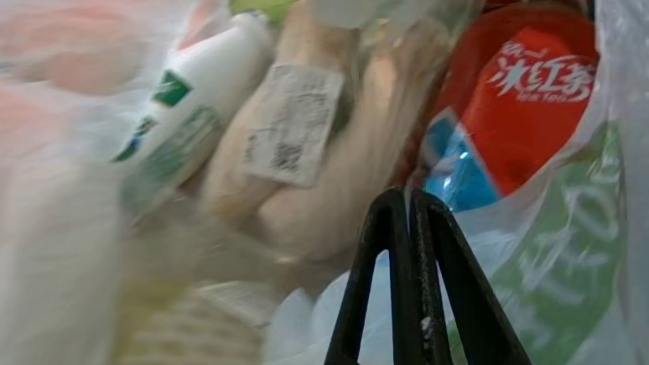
Question: Based on the image, is the barcode label less than 2 centimeters across?
(A) No
(B) Yes
Answer: (A)

Question: If someone slid the barcode label over to the white bottle, would it travel up or down in the frame?
(A) up
(B) down
Answer: (A)

